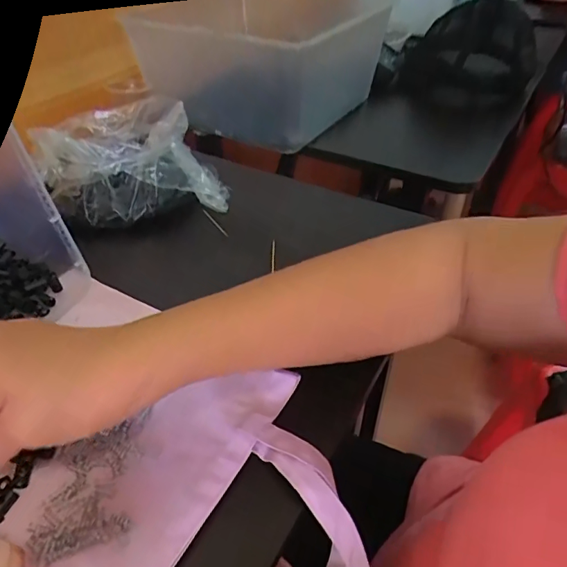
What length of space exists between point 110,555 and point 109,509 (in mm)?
26

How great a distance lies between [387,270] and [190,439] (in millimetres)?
173

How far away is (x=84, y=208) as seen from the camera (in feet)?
1.60

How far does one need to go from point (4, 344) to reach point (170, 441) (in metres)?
0.13

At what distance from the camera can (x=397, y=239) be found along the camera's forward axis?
33.1 centimetres

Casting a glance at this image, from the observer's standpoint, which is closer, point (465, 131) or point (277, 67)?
point (277, 67)

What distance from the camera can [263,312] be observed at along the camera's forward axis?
30.0 centimetres

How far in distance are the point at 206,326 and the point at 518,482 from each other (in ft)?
0.61

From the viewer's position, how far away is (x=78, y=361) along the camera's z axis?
0.835ft

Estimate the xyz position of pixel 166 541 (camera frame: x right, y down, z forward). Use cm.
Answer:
(-6.6, 14.5, 26.6)

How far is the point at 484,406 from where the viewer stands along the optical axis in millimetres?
1095

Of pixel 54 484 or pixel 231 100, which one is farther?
pixel 231 100

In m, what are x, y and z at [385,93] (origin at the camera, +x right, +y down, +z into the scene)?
(0.156, -0.292, 0.728)

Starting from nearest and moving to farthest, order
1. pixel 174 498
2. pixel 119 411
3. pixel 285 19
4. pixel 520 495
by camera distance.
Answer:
pixel 520 495, pixel 119 411, pixel 174 498, pixel 285 19

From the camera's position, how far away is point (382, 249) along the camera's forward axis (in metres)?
0.33

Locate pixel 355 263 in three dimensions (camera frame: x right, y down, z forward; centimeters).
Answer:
(4.8, -1.4, 31.6)

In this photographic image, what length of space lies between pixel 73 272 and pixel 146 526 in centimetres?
23.7

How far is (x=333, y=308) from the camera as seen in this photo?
301mm

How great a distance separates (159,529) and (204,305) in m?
0.13

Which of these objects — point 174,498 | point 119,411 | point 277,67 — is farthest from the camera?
point 277,67

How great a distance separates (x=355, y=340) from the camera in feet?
1.06

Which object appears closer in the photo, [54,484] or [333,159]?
[54,484]

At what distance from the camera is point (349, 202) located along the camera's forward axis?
0.54 meters
